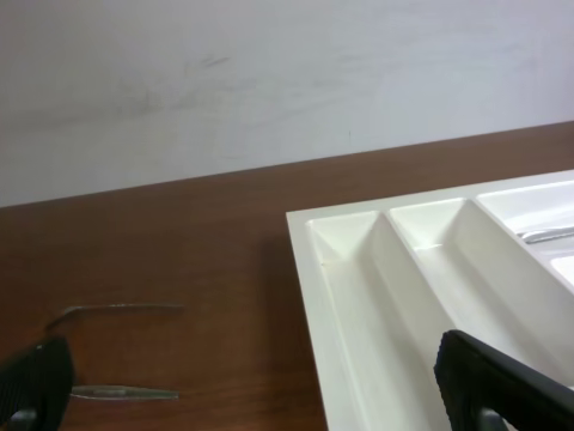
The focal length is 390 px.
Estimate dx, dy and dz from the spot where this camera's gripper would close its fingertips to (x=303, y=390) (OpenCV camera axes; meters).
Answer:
(0.019, 0.089, 0.177)

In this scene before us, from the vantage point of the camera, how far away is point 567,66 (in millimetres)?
592

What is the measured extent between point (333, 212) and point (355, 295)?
0.268ft

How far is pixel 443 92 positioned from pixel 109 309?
536mm

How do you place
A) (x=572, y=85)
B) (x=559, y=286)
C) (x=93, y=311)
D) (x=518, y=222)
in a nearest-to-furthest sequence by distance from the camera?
(x=559, y=286), (x=93, y=311), (x=518, y=222), (x=572, y=85)

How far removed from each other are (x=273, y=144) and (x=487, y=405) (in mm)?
547

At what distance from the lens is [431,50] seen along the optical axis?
561 mm

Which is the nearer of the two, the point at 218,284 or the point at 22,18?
the point at 218,284

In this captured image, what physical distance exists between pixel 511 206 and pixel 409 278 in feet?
0.485

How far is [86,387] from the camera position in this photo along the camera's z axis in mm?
289

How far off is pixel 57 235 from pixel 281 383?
39.3 centimetres

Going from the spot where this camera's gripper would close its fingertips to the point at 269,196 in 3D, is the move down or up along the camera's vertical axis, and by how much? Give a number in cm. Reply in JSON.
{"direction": "up", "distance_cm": 5.9}

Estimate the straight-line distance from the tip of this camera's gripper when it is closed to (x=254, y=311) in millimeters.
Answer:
255

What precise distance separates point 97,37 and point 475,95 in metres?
0.548

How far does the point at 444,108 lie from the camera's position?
23.69 inches

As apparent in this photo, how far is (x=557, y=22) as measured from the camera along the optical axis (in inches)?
22.11

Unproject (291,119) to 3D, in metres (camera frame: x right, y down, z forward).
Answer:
(0.005, -0.145, 0.587)

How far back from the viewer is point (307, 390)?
0.893ft

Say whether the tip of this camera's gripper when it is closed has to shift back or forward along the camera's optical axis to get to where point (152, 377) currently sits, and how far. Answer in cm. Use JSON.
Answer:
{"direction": "forward", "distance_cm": 19.8}

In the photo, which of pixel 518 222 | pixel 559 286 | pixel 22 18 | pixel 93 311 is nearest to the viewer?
pixel 559 286

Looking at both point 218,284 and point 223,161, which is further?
point 223,161

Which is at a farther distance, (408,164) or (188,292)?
(408,164)

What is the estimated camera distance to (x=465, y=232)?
37.7 centimetres

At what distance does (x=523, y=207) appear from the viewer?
389 millimetres

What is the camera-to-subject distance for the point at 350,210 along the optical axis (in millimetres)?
382

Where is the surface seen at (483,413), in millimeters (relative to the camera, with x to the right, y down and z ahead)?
(41, 42, 84)

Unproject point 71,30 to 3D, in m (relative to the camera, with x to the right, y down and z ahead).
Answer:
(-0.292, -0.250, 0.500)
